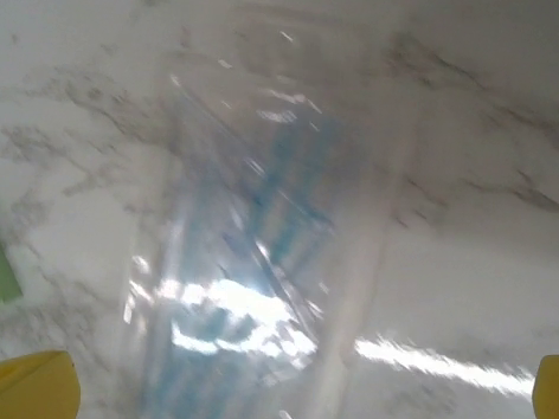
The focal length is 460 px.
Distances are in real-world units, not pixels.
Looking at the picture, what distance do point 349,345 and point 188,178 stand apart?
0.265 ft

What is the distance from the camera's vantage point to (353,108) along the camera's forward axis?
0.144 meters

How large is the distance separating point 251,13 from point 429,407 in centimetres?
14.3

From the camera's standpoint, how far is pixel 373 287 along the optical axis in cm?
15.2

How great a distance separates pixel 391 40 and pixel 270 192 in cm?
6.2

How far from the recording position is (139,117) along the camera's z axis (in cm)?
16.9

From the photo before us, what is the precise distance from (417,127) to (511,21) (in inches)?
1.54

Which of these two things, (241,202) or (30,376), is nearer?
(30,376)

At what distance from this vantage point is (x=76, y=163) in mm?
181

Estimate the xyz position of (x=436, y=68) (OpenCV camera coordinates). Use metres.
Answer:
(0.047, -0.042, 0.134)

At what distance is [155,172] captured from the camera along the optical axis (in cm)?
17.0

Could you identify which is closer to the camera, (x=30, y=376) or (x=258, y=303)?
(x=30, y=376)

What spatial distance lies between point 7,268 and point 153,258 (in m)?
0.070

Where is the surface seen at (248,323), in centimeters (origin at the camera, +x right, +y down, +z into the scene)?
(-1.1, 4.1, 16.9)

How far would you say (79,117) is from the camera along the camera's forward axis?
17.7 cm

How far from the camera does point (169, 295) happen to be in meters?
0.177

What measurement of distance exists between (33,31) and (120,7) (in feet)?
0.129

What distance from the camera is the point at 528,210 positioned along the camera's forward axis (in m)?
0.133

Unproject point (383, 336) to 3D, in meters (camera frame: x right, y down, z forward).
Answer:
(0.035, 0.042, 0.153)

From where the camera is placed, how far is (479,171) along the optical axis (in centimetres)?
13.5

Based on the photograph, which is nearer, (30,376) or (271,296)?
(30,376)
